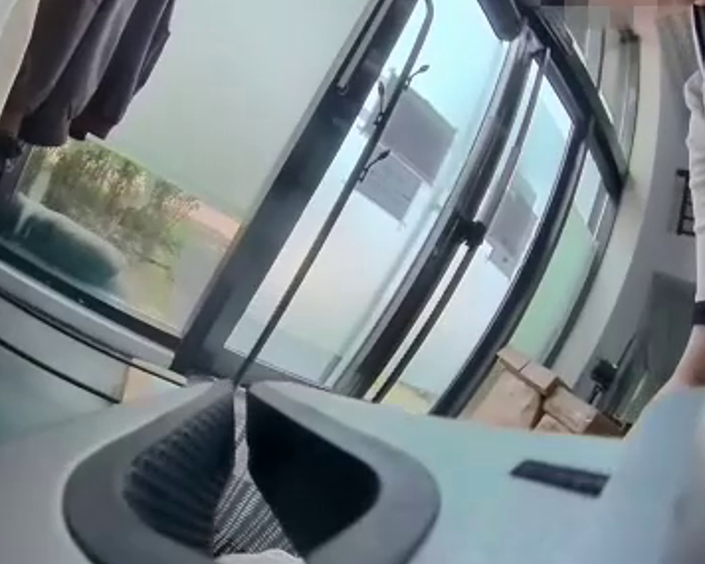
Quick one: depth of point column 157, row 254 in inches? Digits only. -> 36.5
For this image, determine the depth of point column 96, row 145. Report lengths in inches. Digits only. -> 27.1
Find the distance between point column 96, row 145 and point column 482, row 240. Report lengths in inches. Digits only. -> 66.4
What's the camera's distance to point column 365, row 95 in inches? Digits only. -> 42.6
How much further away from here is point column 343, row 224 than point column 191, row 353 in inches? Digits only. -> 7.4
